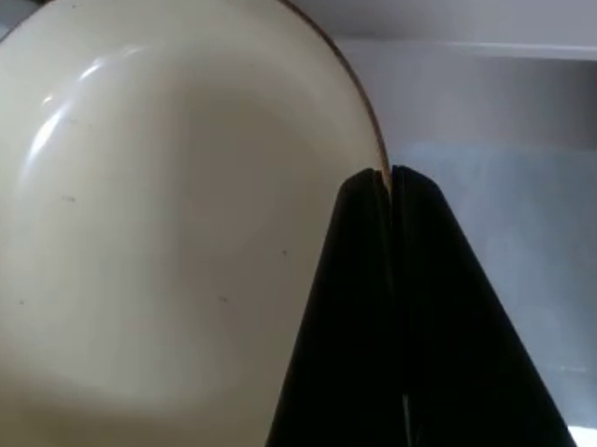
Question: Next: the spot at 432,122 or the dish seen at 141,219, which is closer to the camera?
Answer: The spot at 432,122 and the dish seen at 141,219 differ in depth, and the closer of them is the dish seen at 141,219.

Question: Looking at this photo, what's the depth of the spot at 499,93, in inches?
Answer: Seen from the camera, the spot at 499,93 lies at a depth of 21.2 in.

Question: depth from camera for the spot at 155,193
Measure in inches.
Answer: Seen from the camera, the spot at 155,193 lies at a depth of 6.8 in.

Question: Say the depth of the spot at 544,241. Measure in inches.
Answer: The camera sees the spot at 544,241 at a depth of 25.6 in.

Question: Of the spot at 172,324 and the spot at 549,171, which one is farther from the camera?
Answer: From the camera's viewpoint, the farther of the spot at 549,171 and the spot at 172,324 is the spot at 549,171.

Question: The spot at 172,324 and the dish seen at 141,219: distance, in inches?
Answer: Going straight from the spot at 172,324 to the dish seen at 141,219 covers 1.3 in.

